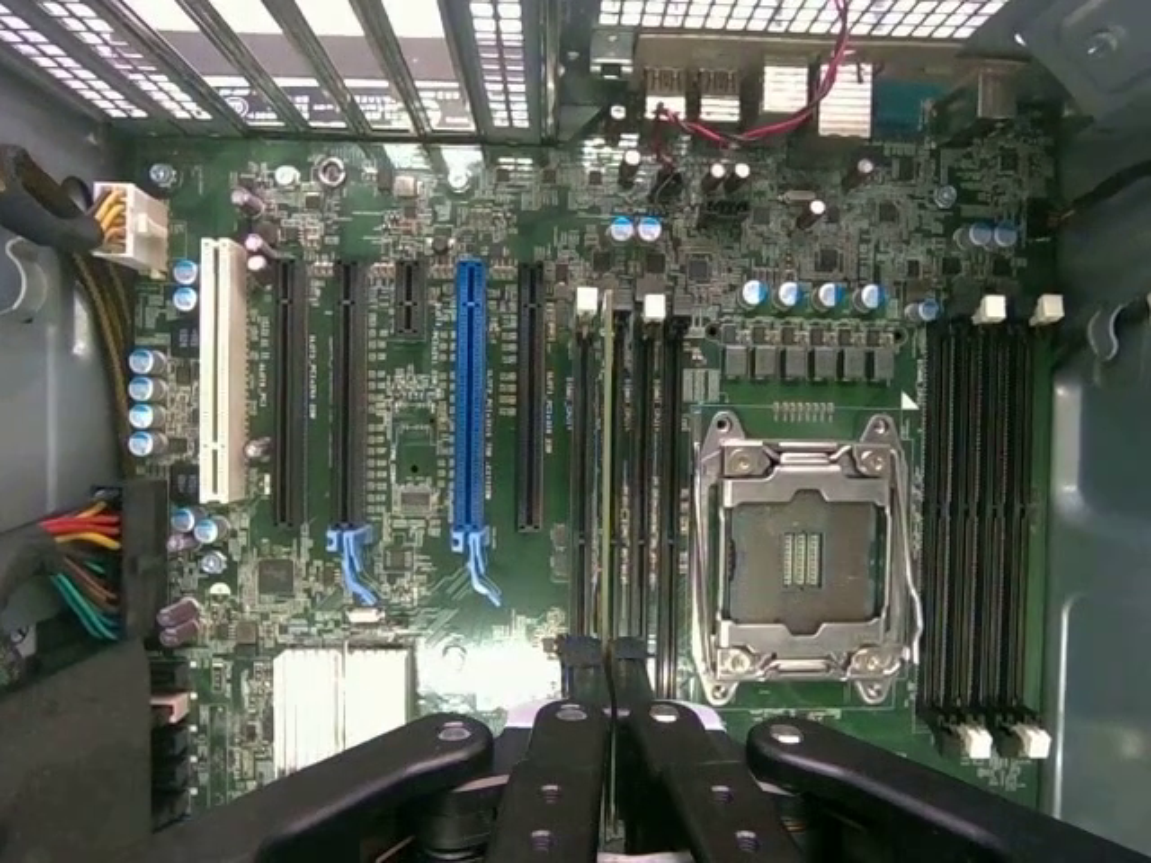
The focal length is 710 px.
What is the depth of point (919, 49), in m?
0.216
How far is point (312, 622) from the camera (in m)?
0.245
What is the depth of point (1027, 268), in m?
0.252
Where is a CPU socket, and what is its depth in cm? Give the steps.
Location: (804, 594)
Edge pixels: (804, 442), (807, 679)
Size in pixels = √((807 - 804)² + (679 - 442)²) = 237 px
Physical size ≈ 8.3 cm
Depth = focal length · physical size / size in pixels = 710 · 8.3 / 237 = 24.9 cm
